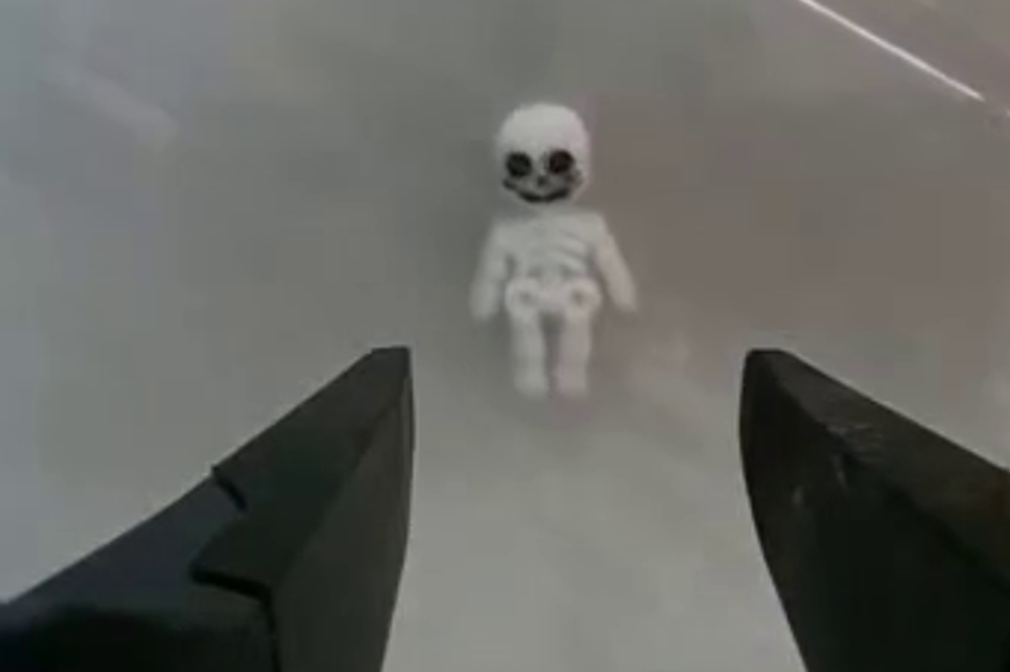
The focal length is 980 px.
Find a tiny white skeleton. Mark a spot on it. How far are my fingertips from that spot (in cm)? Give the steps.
Where the fingertips would meet: at (605, 412), depth ≈ 10.9 cm
Tiny white skeleton: at (551, 257), depth ≈ 12.6 cm
Ahead = object depth − fingertip depth = 12.6 − 10.9 = 1.7 cm
Right of the fingertips ≈ -0.5 cm
Down from the fingertips ≈ -1.7 cm
Total distance = √(ahead² + right² + down²) = √(1.7² + (-0.5)² + (-1.7)²) = 2.5 cm
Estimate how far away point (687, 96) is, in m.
0.121
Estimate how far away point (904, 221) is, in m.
0.123
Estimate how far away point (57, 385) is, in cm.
13.3
